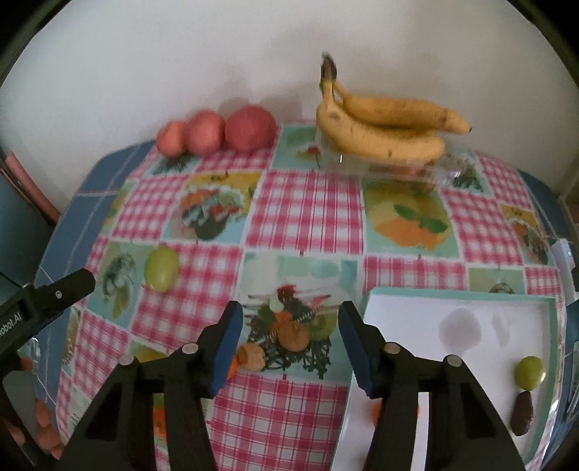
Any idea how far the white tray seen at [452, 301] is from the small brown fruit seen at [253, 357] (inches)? around 7.5 in
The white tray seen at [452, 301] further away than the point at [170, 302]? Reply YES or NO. NO
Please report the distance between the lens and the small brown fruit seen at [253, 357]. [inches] around 6.4 in
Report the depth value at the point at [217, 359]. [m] around 0.073 m
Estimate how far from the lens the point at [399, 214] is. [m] around 0.227 m
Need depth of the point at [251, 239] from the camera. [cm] around 23.4 cm
